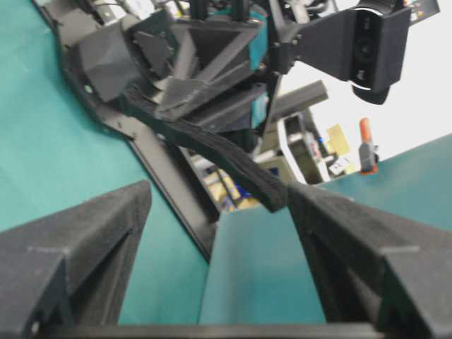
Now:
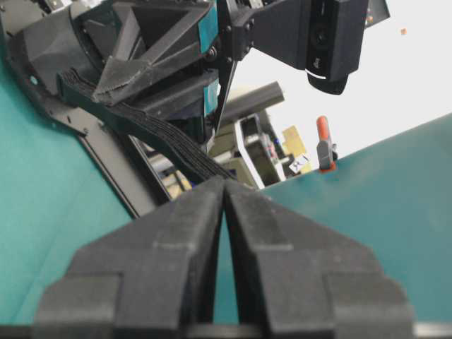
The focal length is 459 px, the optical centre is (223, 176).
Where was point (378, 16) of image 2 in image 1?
[429, 10]
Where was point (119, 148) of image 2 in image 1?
[165, 150]
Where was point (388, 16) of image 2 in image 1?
[438, 11]
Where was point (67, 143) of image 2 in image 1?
[118, 147]
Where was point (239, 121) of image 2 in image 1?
[282, 119]
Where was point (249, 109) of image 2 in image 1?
[293, 108]
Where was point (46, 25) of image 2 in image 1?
[100, 38]
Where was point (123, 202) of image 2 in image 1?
[169, 202]
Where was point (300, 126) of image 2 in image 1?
[344, 125]
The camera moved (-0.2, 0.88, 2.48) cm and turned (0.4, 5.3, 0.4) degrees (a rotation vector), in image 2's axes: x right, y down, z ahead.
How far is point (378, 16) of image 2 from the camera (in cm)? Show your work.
Match in image 1: (429, 10)
Lens distortion: small
Without the rotation = (429, 10) rotated by (-0.4, -5.3, -0.4) degrees = (378, 18)
Parallax in y = 18 − 16 = 2 px, too small to triangulate
Estimated depth ≈ 313.0 cm
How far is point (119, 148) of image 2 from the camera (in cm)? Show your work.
Match in image 1: (165, 150)
Lens distortion: small
Without the rotation = (165, 150) rotated by (-0.4, -5.3, -0.4) degrees = (121, 153)
Parallax in y = 153 − 148 = 5 px, too small to triangulate
Estimated depth ≈ 79.2 cm
